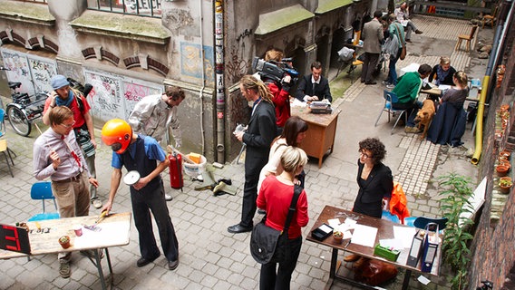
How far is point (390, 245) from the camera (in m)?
4.262
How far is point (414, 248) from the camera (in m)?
3.963
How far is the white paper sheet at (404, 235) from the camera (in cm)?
441.8
